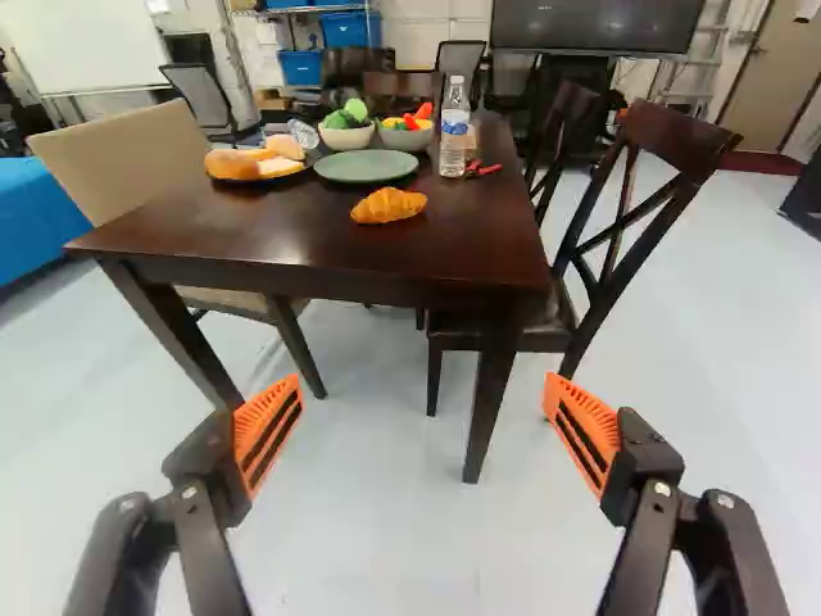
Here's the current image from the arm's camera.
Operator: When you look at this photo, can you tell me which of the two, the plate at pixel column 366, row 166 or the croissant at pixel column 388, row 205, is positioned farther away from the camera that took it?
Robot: the plate
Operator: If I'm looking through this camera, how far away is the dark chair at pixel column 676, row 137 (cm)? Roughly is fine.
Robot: ~52 centimetres
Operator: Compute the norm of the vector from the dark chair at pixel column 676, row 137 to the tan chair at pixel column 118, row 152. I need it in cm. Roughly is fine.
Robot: ~126 centimetres
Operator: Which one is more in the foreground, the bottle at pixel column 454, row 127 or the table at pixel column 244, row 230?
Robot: the table
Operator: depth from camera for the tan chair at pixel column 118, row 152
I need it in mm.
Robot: ~764 millimetres
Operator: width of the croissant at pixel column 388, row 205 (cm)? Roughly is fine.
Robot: ~6 centimetres
